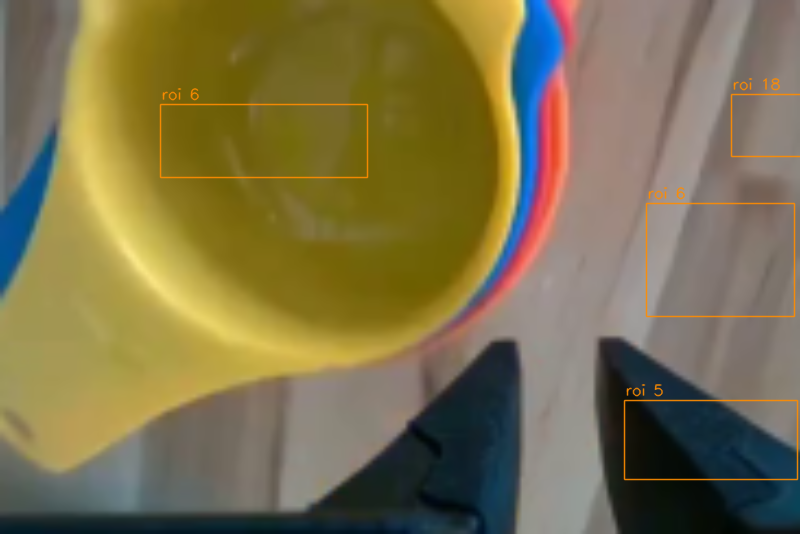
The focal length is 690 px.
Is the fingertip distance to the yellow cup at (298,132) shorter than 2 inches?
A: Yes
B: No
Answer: B
